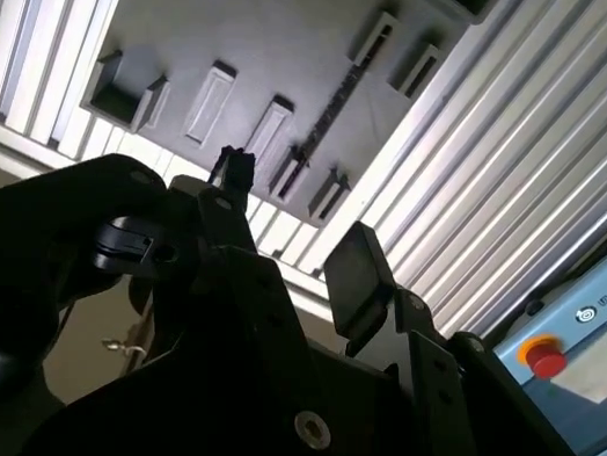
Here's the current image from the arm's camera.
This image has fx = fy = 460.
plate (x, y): (260,33)
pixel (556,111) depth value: 34.8 centimeters
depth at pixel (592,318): 39.1 centimeters
